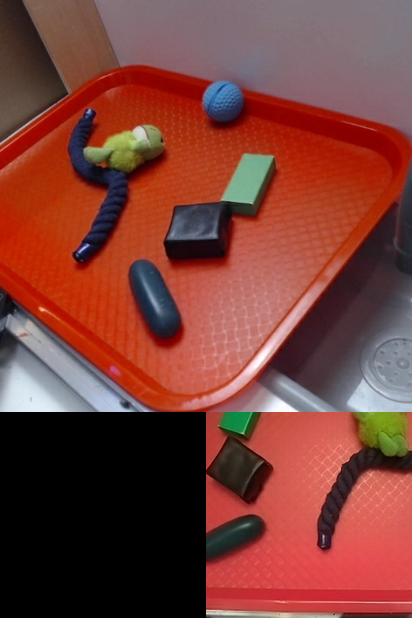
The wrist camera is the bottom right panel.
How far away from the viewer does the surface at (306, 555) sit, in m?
It's 0.287 m away.
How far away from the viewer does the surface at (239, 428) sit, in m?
It's 0.299 m away.
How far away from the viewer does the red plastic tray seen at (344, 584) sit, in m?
It's 0.280 m away.
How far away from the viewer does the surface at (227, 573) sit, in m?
It's 0.294 m away.
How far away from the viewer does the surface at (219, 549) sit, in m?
It's 0.284 m away.
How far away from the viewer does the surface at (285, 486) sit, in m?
It's 0.298 m away.
